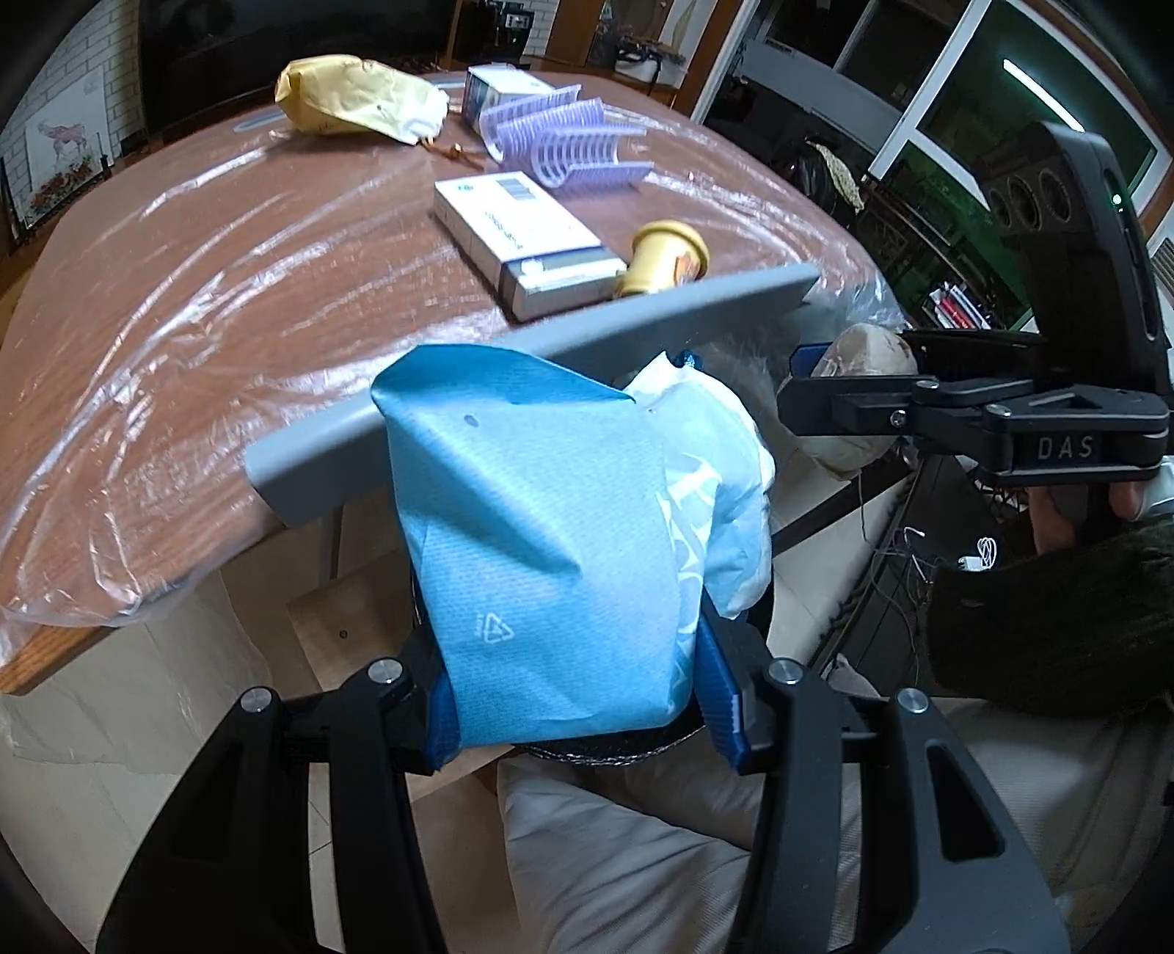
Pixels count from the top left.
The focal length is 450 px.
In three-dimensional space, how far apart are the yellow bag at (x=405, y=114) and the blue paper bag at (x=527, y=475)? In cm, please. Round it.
29 centimetres.
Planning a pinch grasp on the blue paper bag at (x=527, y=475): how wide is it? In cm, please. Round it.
4 centimetres.
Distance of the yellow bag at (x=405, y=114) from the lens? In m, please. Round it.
0.20 metres.
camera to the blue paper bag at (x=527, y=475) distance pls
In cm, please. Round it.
7 centimetres.
